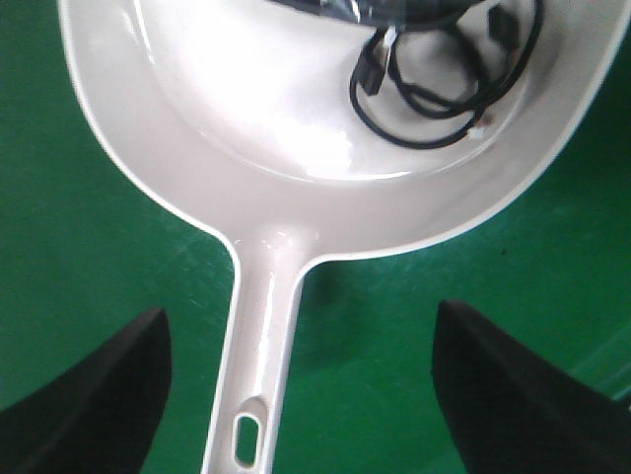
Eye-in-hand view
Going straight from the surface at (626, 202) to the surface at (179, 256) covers two hundred thirty-nine millimetres.
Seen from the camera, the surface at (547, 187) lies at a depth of two hundred twenty-six millimetres.
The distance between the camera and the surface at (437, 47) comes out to two hundred twenty millimetres.
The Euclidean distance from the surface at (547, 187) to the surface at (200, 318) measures two hundred sixteen millimetres.
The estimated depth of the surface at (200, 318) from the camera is three hundred sixteen millimetres.
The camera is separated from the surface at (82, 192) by three hundred nine millimetres.
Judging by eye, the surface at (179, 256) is three hundred four millimetres from the camera.
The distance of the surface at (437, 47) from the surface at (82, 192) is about two hundred twenty-six millimetres.
